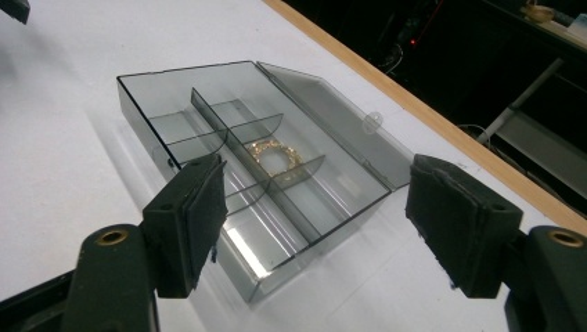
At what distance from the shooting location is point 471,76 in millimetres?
1433

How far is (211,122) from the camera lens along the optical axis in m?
0.260

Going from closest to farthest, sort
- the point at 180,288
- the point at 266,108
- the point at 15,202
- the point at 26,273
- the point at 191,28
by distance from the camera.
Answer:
the point at 180,288 < the point at 26,273 < the point at 15,202 < the point at 266,108 < the point at 191,28

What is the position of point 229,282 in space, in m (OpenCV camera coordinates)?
(-0.039, 0.072, 0.185)

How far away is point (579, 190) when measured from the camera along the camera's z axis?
50.72 inches

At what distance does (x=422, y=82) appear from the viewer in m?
1.765

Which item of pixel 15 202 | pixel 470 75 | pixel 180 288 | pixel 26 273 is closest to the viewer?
pixel 180 288

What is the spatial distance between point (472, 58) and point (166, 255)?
1717 mm

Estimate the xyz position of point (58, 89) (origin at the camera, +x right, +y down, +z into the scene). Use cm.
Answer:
(-20.0, -6.6, 25.5)

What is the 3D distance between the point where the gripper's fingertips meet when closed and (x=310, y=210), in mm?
131

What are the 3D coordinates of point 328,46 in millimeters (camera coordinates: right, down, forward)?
(64, -213, 535)

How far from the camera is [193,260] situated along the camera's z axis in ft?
0.232

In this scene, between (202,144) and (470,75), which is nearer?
(202,144)

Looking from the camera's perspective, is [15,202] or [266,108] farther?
[266,108]

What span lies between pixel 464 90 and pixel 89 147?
1629 millimetres

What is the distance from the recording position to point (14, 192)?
7.30 inches

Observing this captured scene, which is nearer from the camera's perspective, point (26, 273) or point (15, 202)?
point (26, 273)

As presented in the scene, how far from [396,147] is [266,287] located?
0.767 ft

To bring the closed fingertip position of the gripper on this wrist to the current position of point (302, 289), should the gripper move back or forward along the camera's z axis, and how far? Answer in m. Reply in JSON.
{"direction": "forward", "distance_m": 0.082}

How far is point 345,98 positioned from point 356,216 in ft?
0.724

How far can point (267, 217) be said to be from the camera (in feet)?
0.731

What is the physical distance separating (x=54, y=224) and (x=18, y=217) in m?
0.020

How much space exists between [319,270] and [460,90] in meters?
1.585

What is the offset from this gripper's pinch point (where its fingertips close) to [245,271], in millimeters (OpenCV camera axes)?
(-32, 46, 36)

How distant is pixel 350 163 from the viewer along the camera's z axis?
0.237 m

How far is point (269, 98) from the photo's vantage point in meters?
0.289

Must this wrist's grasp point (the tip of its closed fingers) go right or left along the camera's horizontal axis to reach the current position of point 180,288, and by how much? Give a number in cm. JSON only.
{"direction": "left", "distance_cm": 3.4}
